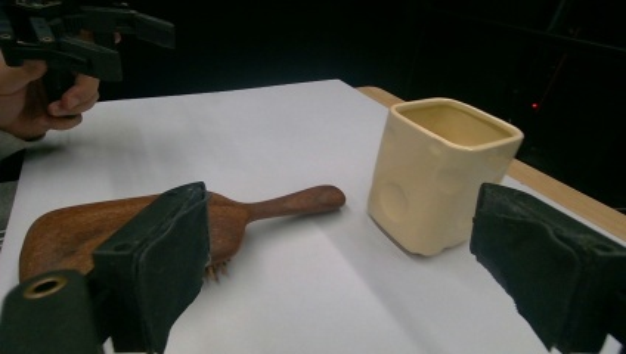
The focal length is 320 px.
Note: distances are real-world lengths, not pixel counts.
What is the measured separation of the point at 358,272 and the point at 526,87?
74.65 inches

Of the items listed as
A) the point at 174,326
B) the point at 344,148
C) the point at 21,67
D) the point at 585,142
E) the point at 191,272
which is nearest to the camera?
the point at 191,272

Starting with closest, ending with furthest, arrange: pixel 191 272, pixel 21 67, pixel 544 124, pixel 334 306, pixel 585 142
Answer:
1. pixel 191 272
2. pixel 334 306
3. pixel 21 67
4. pixel 585 142
5. pixel 544 124

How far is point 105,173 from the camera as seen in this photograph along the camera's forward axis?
1.088 feet

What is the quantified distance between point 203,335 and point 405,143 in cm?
19.1

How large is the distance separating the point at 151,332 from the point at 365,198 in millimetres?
286

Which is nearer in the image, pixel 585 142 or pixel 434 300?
pixel 434 300

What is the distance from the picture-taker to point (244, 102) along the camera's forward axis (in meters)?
0.517

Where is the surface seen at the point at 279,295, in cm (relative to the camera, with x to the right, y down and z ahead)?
(-2.4, 8.6, 23.1)

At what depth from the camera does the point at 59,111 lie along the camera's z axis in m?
0.315

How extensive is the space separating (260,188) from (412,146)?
16.5 cm

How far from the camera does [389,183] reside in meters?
0.266

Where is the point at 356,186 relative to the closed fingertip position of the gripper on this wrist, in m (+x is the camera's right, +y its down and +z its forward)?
(0.040, 0.004, 0.241)

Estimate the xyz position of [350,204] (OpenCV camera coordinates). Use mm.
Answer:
(39, 28, 326)

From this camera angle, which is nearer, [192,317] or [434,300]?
[192,317]

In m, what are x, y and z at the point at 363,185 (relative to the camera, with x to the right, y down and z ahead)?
(0.057, 0.009, 0.356)

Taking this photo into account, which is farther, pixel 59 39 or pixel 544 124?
pixel 544 124

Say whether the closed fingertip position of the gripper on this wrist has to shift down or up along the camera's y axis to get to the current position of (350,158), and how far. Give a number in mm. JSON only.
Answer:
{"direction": "up", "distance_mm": 29}

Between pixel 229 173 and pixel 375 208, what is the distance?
0.538ft

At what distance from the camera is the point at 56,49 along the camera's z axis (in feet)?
0.778

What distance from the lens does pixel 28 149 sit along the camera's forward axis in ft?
1.156

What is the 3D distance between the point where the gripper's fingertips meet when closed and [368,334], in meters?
0.143

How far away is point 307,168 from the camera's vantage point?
0.372m

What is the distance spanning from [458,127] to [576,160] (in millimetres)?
1524

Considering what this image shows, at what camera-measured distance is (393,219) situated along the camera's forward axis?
271 millimetres

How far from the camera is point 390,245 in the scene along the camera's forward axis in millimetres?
282

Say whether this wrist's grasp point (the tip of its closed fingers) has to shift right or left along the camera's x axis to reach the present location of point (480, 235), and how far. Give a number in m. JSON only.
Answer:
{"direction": "right", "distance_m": 0.039}
